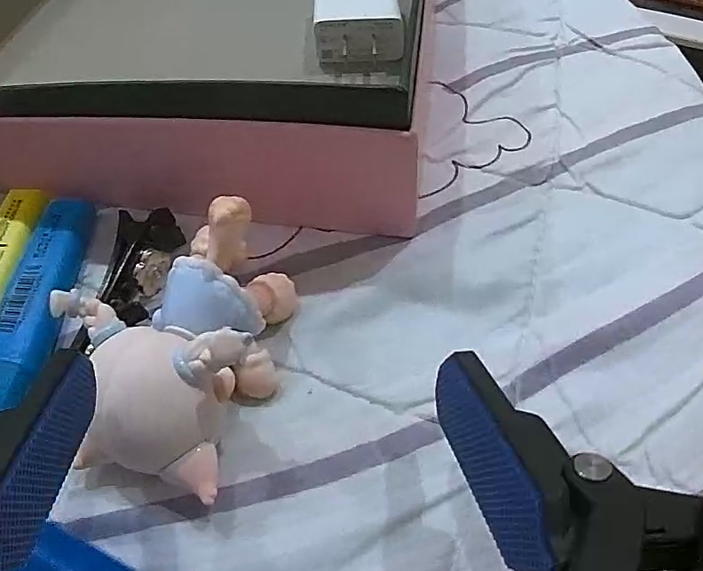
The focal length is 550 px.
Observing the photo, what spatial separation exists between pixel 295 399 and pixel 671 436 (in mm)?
110

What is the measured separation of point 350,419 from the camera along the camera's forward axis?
0.147 metres

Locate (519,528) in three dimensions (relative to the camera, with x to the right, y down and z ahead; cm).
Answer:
(2.8, 4.0, 8.0)

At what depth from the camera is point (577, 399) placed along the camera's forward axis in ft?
0.473

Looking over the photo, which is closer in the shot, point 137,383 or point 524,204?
point 137,383

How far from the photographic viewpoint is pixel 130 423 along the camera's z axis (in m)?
0.120

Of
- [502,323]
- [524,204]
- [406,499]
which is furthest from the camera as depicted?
[524,204]

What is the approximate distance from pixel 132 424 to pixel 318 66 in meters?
0.175

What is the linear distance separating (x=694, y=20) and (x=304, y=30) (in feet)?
2.999

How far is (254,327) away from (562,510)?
100mm

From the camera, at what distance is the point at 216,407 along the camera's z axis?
0.132 metres

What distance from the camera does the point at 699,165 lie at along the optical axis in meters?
0.188

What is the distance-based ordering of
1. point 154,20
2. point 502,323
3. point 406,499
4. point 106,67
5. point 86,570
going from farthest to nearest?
point 154,20 > point 106,67 > point 502,323 > point 406,499 > point 86,570

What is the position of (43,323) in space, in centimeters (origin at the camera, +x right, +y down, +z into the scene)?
(-9.9, 1.5, 15.9)

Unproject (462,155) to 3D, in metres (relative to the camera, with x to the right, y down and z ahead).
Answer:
(0.042, -0.047, 0.197)

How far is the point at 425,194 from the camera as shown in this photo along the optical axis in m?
0.188

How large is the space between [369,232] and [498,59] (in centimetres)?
11.3

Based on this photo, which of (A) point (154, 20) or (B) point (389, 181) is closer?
(B) point (389, 181)

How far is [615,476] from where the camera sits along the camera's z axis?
0.077 m

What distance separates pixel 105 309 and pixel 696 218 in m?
0.201

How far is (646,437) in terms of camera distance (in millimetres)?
135

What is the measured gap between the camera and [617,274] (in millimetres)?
164

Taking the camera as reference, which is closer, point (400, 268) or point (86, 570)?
point (86, 570)
